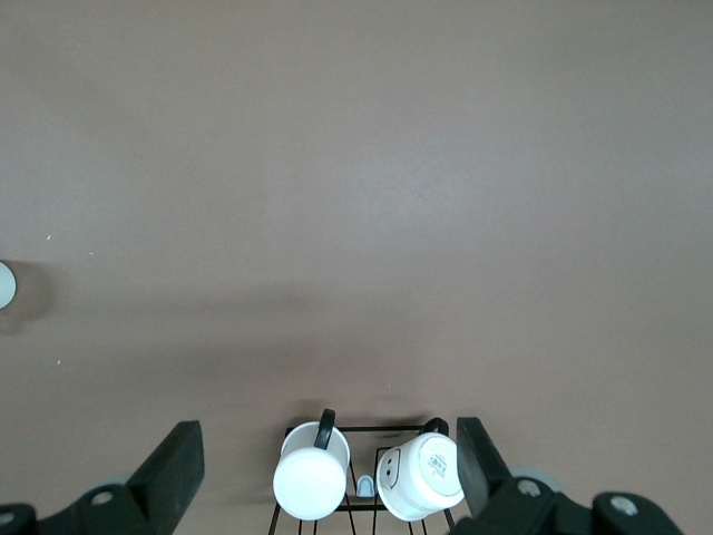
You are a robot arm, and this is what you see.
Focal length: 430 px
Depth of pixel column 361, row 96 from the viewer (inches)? 24.3 inches
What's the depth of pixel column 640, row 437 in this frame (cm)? 67.4 centimetres
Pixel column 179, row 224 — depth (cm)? 62.8 centimetres
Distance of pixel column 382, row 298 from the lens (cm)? 64.5 centimetres
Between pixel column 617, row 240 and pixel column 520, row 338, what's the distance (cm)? 20.7 centimetres
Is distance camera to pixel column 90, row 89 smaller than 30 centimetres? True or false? false
